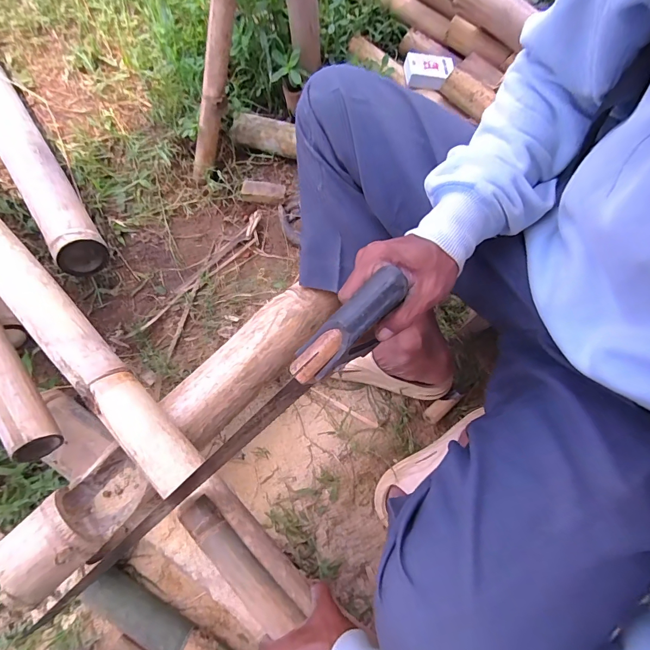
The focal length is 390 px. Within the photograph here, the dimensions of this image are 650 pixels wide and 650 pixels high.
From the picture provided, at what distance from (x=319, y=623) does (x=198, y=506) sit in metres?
0.165

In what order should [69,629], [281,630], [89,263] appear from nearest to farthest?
[281,630] → [69,629] → [89,263]

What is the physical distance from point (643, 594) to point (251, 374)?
44.7cm

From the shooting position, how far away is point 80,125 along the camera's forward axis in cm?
77.8

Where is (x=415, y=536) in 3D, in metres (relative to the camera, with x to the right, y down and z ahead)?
(0.064, 0.151, 0.276)

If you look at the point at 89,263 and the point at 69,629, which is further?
the point at 89,263

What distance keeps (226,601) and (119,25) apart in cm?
108.3

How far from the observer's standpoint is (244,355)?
556mm

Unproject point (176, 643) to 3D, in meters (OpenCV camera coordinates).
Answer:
(-0.194, 0.416, 0.507)

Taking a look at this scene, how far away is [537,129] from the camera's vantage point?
0.346 meters

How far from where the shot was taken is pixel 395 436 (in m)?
0.649

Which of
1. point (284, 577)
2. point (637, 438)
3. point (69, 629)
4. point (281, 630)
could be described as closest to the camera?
point (637, 438)

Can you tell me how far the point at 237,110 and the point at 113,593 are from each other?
0.862m

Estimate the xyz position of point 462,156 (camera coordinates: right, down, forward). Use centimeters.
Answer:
(12.9, -15.8, 36.4)

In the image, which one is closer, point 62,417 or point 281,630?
point 281,630

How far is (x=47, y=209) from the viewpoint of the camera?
0.637m

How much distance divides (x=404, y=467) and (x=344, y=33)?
85.8 centimetres

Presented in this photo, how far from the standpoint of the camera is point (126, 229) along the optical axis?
78.1cm

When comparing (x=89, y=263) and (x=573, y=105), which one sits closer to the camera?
(x=573, y=105)

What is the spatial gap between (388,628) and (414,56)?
91.4 centimetres

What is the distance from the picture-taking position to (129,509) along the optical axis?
50.4cm

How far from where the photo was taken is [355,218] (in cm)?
49.1

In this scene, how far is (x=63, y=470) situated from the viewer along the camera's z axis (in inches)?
22.44
